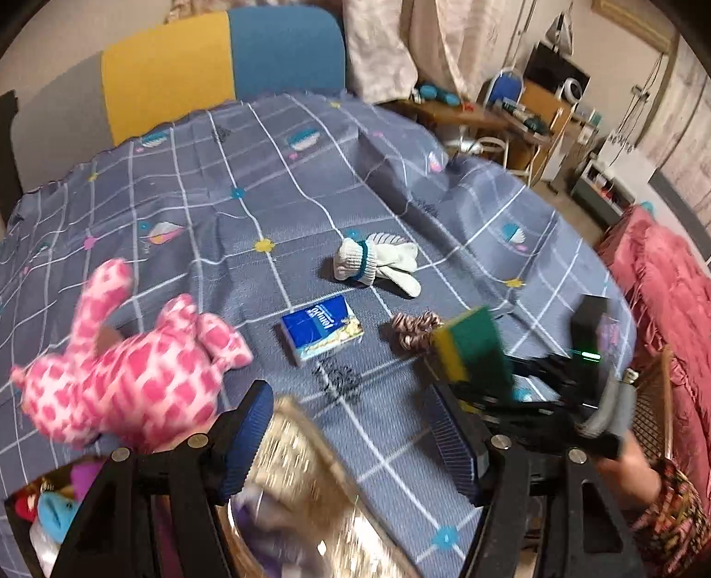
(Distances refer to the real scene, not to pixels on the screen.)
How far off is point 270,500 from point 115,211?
1.772ft

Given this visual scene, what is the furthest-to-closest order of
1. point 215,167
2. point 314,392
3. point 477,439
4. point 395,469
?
point 215,167
point 314,392
point 395,469
point 477,439

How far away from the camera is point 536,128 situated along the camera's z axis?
4.085 feet

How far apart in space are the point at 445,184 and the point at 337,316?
38.2cm

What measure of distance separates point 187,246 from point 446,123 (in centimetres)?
90.1

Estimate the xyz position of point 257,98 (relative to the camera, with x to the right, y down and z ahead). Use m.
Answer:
(-0.270, -0.543, 0.641)

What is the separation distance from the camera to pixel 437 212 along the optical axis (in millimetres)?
450

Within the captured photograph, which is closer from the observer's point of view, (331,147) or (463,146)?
(331,147)

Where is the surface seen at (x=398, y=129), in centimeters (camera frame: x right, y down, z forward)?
(10.4, -38.2, 60.0)

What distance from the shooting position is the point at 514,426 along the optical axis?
0.172 meters

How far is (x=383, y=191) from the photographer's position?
1.525 feet

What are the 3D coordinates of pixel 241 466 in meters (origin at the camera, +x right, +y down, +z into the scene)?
(-0.036, 0.056, 0.072)

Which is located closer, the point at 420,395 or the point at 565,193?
the point at 420,395

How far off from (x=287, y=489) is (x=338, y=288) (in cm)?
24.9

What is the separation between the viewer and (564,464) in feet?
0.190

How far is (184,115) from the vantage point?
1.914ft

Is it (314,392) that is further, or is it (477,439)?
(314,392)

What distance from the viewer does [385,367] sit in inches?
11.61

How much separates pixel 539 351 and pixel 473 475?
1.159 feet

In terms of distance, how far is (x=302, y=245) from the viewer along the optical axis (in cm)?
38.0

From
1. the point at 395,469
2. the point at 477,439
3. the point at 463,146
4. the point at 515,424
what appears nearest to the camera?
the point at 477,439

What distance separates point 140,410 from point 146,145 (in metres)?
0.624

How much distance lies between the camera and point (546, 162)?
1639 millimetres
